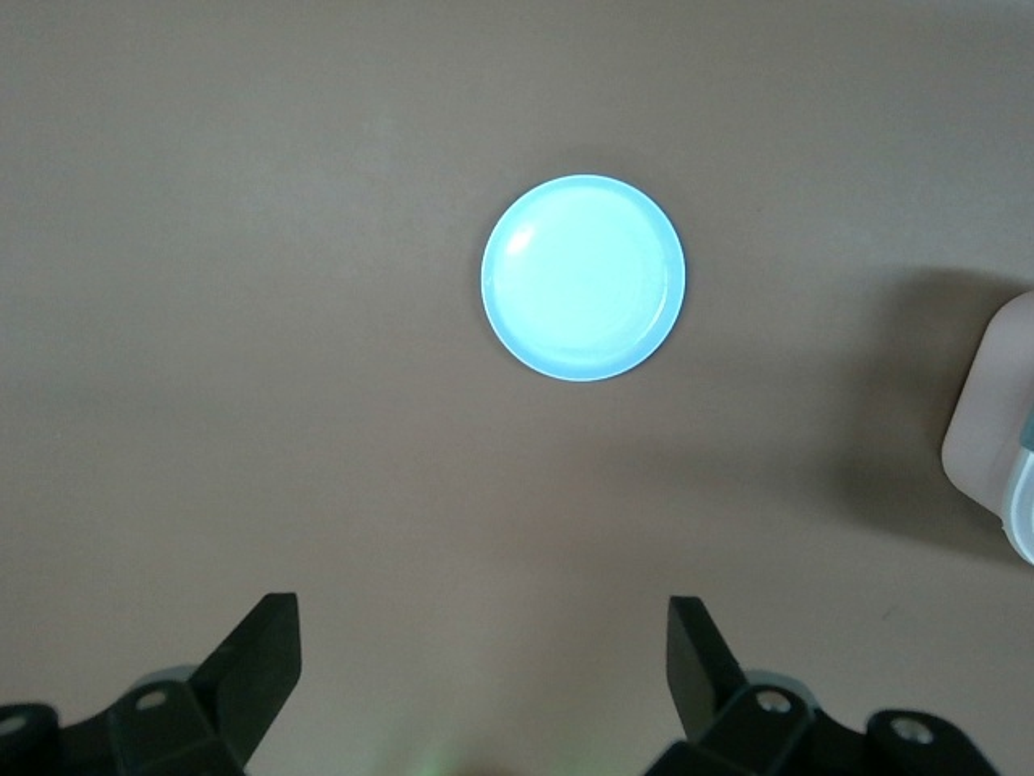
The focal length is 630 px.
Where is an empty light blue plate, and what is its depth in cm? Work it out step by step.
Pixel: (582, 278)
Edge pixels: (480, 278), (685, 278)
Apparent span = 685 - 480 = 205 px
Actual span ~ 18.7 cm
Depth = focal length * actual span / apparent span = 630 * 18.7 / 205 = 57.5 cm
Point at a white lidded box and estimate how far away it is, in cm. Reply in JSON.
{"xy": [996, 422], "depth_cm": 50.2}
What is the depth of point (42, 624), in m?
0.701
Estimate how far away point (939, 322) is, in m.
0.570
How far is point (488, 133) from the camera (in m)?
0.571
